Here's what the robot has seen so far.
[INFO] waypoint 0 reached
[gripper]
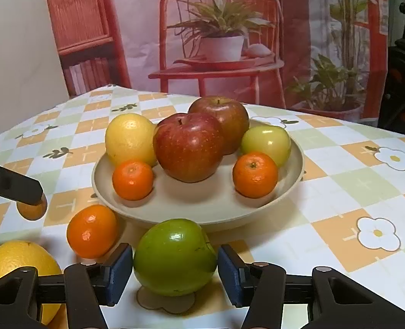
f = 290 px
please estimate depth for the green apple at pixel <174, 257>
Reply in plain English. Along the camera's viewing axis, the green apple at pixel <174, 257> is 130 millimeters out.
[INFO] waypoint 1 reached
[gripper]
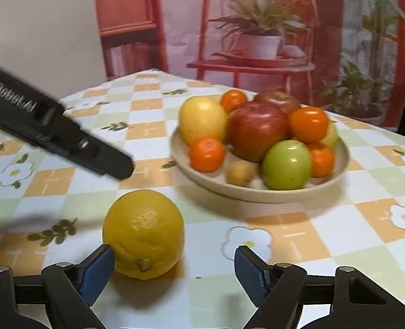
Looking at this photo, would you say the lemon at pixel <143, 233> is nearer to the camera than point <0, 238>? yes
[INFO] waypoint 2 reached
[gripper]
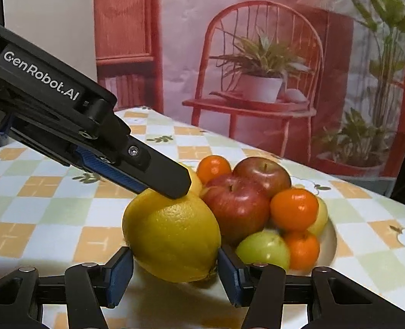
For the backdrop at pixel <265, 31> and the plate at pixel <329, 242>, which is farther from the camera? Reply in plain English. Out of the backdrop at pixel <265, 31> and the plate at pixel <329, 242>, the one further from the camera is the backdrop.
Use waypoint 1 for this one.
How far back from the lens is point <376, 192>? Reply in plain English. Measured from the camera, point <376, 192> is 259 millimeters away.
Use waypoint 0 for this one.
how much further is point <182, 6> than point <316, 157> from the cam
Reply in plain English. Depth-wise, point <182, 6> exceeds point <316, 157> by 491 millimeters.
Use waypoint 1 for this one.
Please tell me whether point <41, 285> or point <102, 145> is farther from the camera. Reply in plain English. As for point <41, 285> and point <102, 145>, the farther away is point <102, 145>.
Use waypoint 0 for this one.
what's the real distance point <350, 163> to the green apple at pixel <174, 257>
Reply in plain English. Taking depth into account, point <350, 163> and the green apple at pixel <174, 257> are 235 millimeters apart.
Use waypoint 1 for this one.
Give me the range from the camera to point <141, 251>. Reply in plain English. The distance between the lens and point <141, 251> is 133 millimeters.
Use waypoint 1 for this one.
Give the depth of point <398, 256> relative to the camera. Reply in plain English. The distance between the lens and point <398, 256> is 184 millimeters.
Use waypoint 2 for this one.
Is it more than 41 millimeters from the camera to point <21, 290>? yes
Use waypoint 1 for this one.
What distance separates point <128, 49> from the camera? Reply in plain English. The camera's distance to point <128, 49> comes out to 861 millimeters.
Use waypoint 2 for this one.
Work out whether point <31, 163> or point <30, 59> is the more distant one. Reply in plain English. When point <31, 163> and point <30, 59> are compared by camera distance, the farther is point <31, 163>.
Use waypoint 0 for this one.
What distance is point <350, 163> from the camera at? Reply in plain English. The depth of point <350, 163> is 281 millimeters.
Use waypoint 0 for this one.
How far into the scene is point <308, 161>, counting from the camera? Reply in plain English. The depth of point <308, 161> is 292 millimeters.
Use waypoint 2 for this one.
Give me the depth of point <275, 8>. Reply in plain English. The distance from the camera to point <275, 8> is 781 millimeters.
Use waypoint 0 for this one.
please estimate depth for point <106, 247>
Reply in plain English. Along the camera's viewing axis, point <106, 247> is 187 millimeters out.
